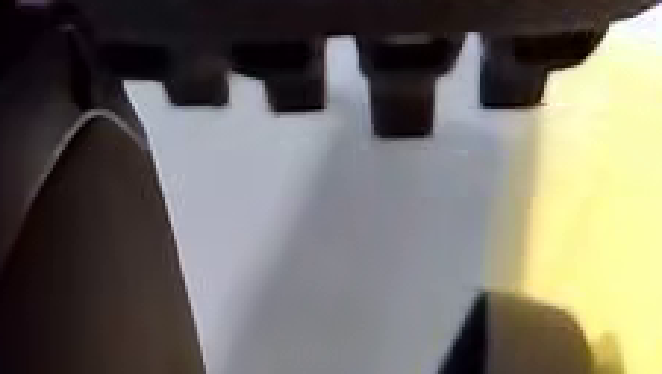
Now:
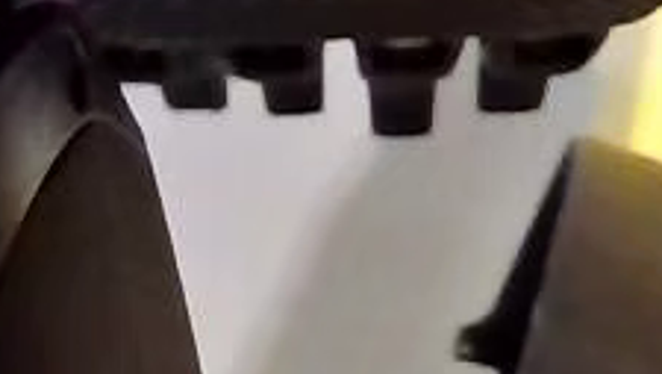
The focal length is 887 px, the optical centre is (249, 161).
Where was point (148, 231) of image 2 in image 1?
on the gripper
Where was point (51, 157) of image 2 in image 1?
on the gripper
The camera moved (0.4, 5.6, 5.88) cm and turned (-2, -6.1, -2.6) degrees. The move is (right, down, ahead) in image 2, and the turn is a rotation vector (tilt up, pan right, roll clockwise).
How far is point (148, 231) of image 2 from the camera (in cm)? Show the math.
Match in image 1: it moves with the camera, so can't triangulate
Depth by eye ≈ 7.7 cm
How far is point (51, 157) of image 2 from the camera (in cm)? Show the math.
Match in image 1: it moves with the camera, so can't triangulate
Depth by eye ≈ 6.2 cm
